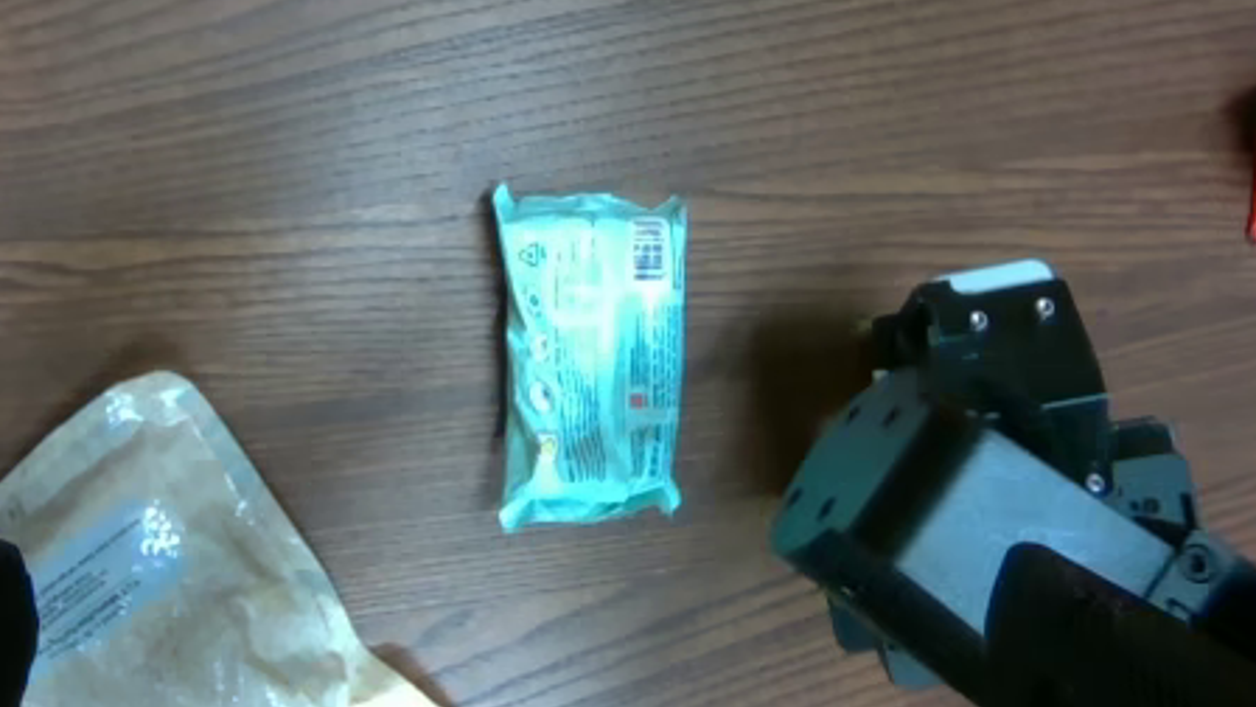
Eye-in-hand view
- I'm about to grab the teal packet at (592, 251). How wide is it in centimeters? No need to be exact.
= 7
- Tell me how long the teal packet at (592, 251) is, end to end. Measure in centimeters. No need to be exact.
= 13
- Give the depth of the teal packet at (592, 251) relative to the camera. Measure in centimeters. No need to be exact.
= 35
